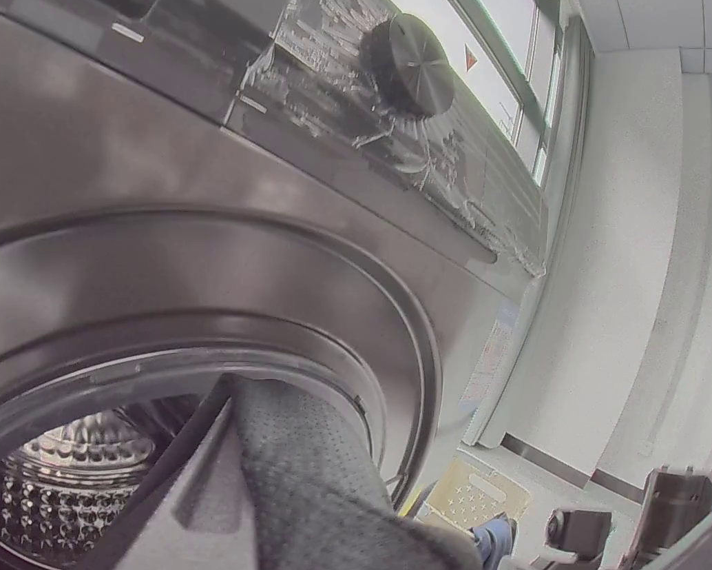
Out of pixel x=40, y=126 and pixel x=419, y=72, closest to the camera is pixel x=40, y=126.
Out of pixel x=332, y=267 and pixel x=131, y=457, closest to the camera is pixel x=332, y=267.
Out of pixel x=483, y=281 and pixel x=175, y=146, closest to the camera is pixel x=175, y=146.
Pixel x=402, y=243 lies at roughly 8.7 inches from the camera.
Going straight from pixel x=483, y=281 to pixel x=40, y=126 covers 12.6 inches.
The distance separating pixel x=175, y=146 and pixel x=131, y=457 is roughly 21.6 inches.
